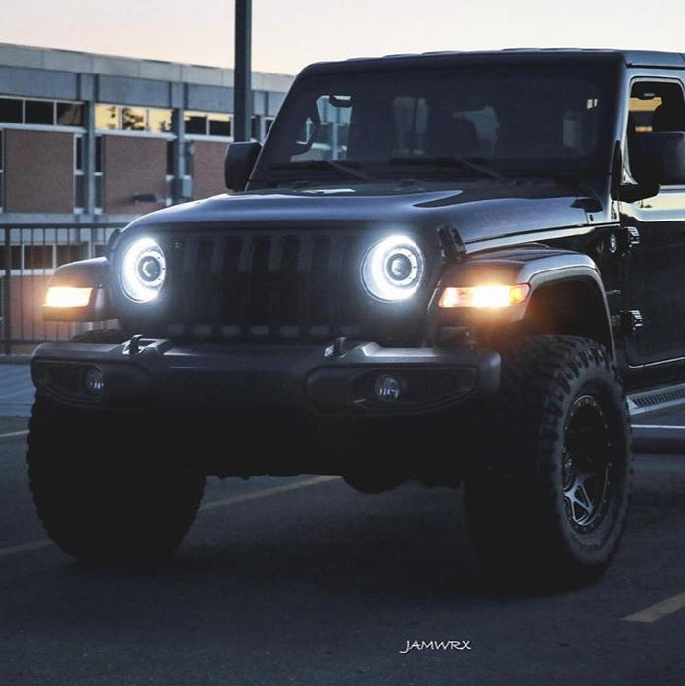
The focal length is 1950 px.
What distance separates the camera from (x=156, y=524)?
27.5 feet

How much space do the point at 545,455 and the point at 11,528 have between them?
3154 millimetres

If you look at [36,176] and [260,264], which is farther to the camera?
[36,176]

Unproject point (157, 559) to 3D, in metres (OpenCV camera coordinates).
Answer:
(-0.80, 0.93, 8.44)

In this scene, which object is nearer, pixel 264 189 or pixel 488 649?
pixel 488 649

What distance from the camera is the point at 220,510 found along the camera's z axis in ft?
33.0

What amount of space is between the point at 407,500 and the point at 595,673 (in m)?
4.25

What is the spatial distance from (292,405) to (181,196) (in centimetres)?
7151

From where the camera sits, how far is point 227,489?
36.0 ft

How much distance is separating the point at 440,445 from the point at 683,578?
4.12 ft

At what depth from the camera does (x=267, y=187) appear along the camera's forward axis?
9.23 metres

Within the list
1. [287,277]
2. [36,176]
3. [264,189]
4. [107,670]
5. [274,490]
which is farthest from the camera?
[36,176]

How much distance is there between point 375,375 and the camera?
7141 millimetres

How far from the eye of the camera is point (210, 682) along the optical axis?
6109mm

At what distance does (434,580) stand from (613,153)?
2173 millimetres

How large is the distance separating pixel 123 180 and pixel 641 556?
65721 mm

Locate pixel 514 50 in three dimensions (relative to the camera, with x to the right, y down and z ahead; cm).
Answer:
(82, -139, 929)

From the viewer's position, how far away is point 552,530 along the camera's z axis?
24.1 ft

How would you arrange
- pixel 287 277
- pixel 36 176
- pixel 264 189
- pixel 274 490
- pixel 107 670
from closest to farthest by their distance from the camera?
1. pixel 107 670
2. pixel 287 277
3. pixel 264 189
4. pixel 274 490
5. pixel 36 176

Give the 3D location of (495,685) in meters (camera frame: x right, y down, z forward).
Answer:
(0.47, 1.06, 6.06)

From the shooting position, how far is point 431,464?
752 cm

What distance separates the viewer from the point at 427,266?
24.0ft

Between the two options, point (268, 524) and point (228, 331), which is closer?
point (228, 331)
